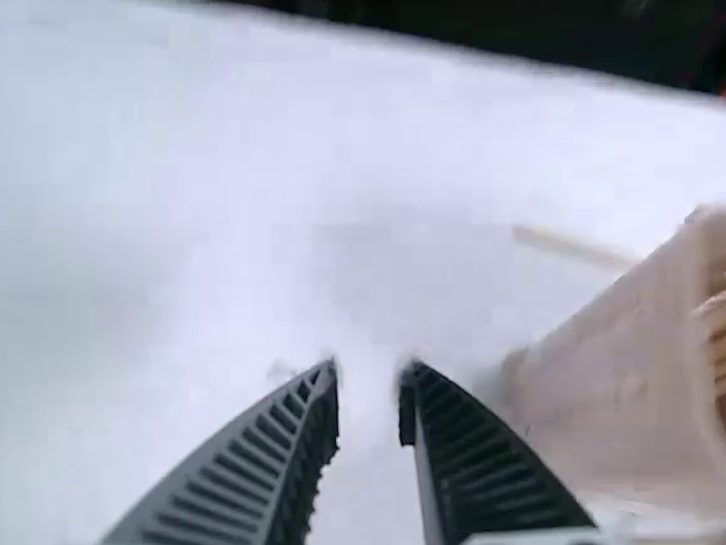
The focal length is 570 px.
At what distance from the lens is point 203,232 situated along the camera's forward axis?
29.6 centimetres

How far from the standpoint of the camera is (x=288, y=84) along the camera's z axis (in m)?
0.327

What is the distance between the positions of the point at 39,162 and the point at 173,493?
260 millimetres

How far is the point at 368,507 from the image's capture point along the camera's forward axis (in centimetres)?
26.8

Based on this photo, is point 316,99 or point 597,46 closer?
point 316,99

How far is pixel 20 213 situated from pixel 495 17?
1.490 ft

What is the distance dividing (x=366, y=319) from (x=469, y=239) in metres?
0.072

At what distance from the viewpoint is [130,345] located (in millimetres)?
275

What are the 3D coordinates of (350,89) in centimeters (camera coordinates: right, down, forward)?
(-0.7, -10.6, 33.1)

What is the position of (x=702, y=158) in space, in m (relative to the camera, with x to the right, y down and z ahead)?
(0.201, -0.067, 0.342)

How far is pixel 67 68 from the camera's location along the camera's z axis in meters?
0.313

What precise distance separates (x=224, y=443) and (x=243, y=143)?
0.232 metres

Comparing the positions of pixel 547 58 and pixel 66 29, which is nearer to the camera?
pixel 66 29

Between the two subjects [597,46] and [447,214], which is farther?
[597,46]

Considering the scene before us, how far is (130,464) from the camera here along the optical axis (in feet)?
0.852

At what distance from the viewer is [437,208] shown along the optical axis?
31.5 cm

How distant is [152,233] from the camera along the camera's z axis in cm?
29.2

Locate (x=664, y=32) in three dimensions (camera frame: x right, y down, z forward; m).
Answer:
(0.292, -0.232, 0.555)

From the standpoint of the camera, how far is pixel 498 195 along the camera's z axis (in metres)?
0.321

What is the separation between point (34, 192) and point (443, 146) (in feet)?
0.716

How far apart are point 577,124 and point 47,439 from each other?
0.323 metres
